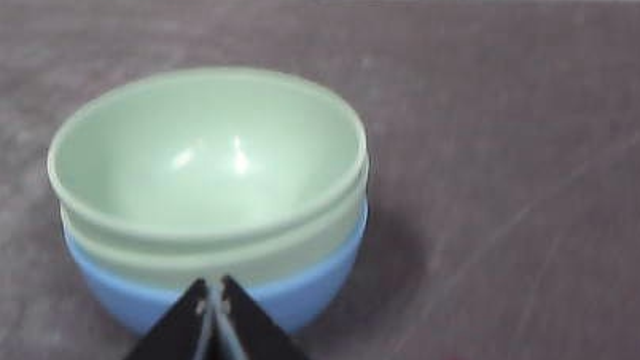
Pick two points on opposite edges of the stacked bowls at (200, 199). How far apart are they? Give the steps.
Physical size ≈ 12.3 cm
Opposite edges: (60, 201), (367, 198)
Size in the image = √((367 - 60)² + (201 - 198)²) = 307 px
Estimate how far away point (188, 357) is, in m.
0.098
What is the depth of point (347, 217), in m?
0.286
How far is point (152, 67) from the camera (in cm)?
62.4
